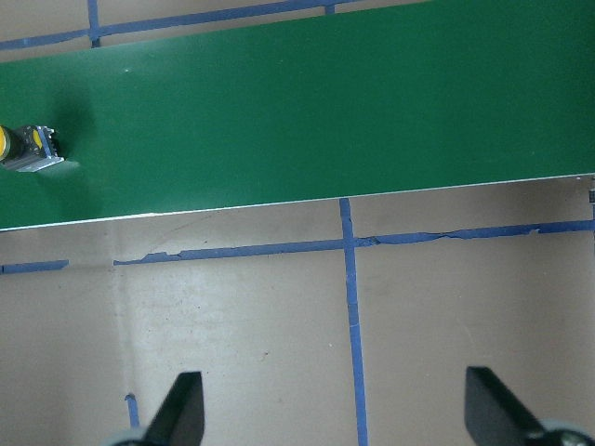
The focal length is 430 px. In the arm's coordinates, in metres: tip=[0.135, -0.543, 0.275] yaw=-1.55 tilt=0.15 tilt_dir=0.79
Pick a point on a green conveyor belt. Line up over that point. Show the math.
Green conveyor belt: pixel (439, 93)
Spot straight below the gripper: (340, 277)
Error right in the picture ~ 0.084 m
Error up in the picture ~ 0.160 m
Picture right, in the arm's axes = (cos(yaw), sin(yaw)) = (cos(-1.55), sin(-1.55)) = (0.021, -1.000)
Picture up, in the arm's axes = (-sin(yaw), cos(yaw)) = (1.000, 0.021)
Move = error right * picture right + error up * picture up = 0.084 * (0.021, -1.000) + 0.160 * (1.000, 0.021) = (0.162, -0.081) m
Target = tip + move = (0.135, -0.543) + (0.162, -0.081) = (0.297, -0.624) m
Distance to move = sqrt(0.162**2 + (-0.081)**2) = 0.181 m
Lined up before moving (within 0.02 m)? 0.181 >= 0.02, so no
